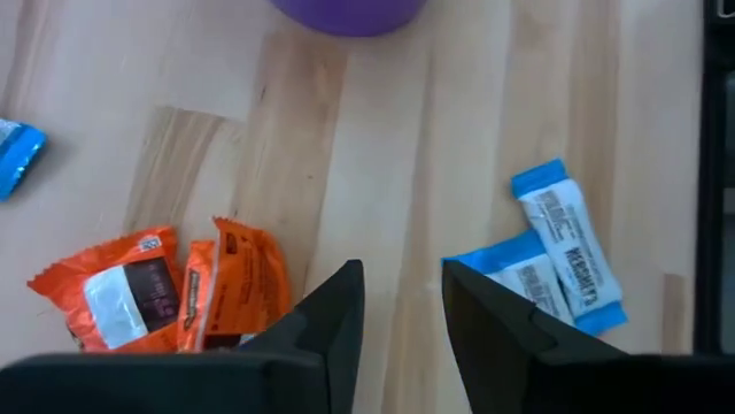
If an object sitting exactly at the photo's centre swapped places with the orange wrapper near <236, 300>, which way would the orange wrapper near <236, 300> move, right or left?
right
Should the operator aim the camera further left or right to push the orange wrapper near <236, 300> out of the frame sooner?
right
